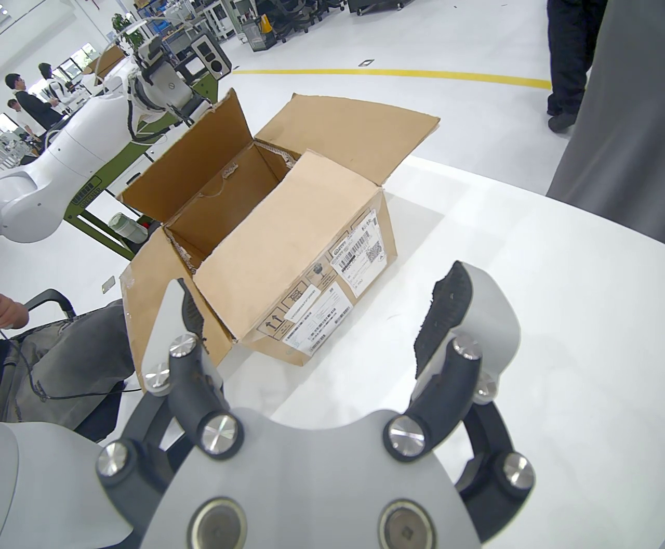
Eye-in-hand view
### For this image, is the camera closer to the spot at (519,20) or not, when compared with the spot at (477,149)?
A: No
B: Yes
A

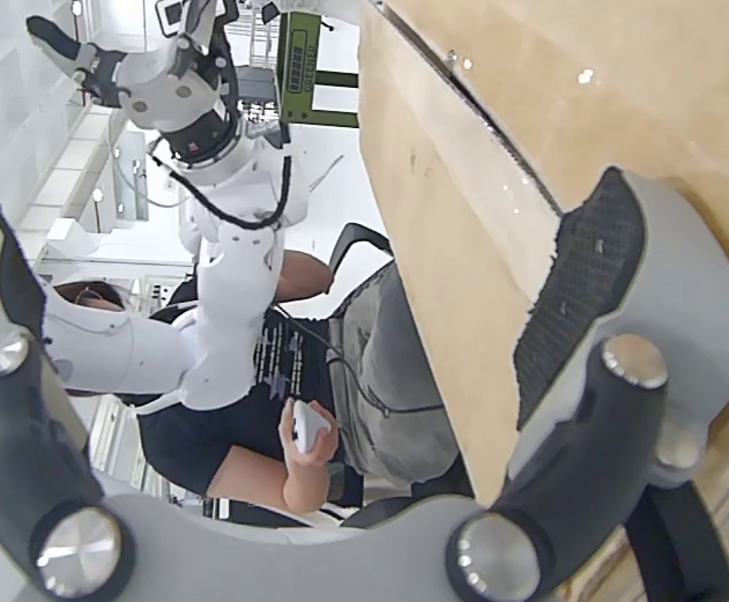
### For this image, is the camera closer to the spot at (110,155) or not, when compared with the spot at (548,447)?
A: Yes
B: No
B

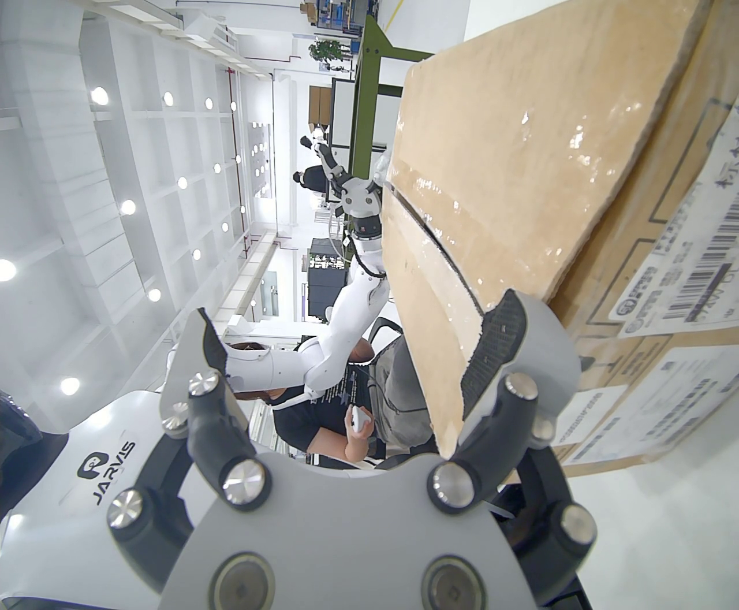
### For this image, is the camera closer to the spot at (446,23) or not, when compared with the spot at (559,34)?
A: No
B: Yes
A

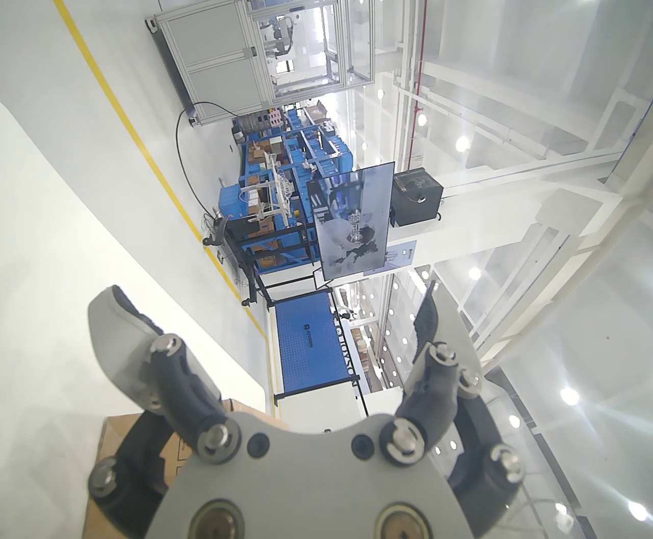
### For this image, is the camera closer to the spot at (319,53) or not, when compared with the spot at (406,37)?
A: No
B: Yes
B

